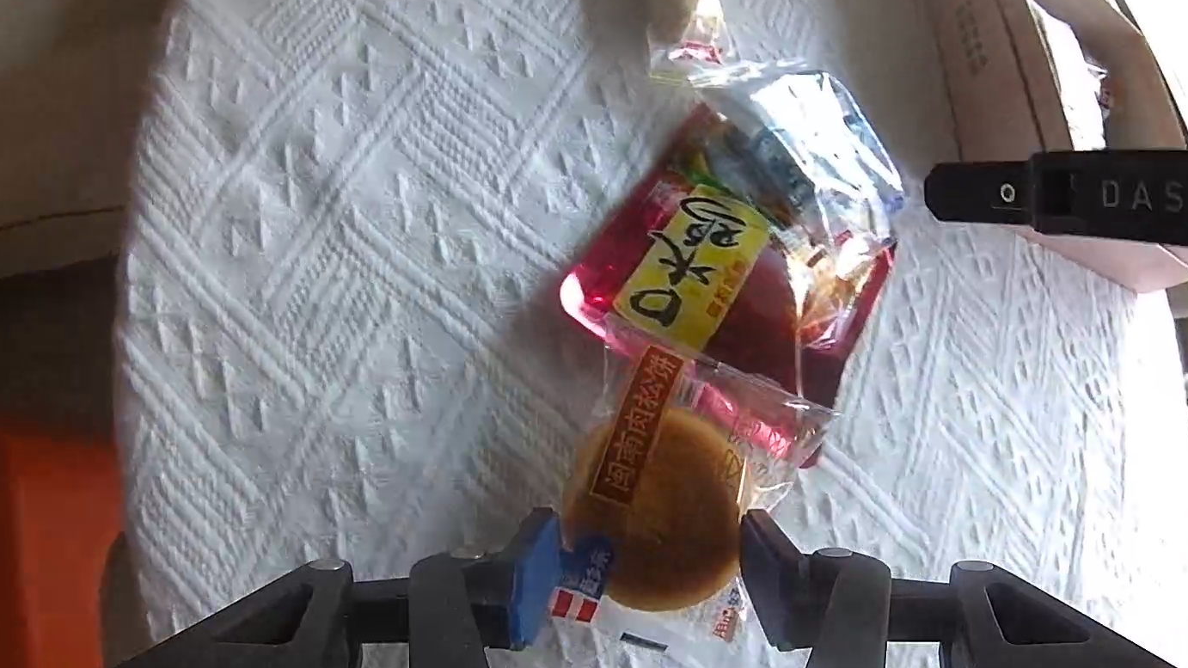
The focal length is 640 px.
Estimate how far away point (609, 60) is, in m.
0.229
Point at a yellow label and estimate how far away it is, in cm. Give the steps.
Location: (678, 293)
Opposite edges: (652, 243), (737, 291)
Size in pixels = √((737 − 652)² + (291 − 243)²) = 98 px
Physical size ≈ 3.2 cm
Distance = focal length × physical size ÷ size in pixels = 640 × 3.2 ÷ 98 = 20.9 cm
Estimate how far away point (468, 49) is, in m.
0.208
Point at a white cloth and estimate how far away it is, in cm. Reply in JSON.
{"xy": [407, 99], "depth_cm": 19.7}
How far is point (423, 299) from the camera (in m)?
0.187
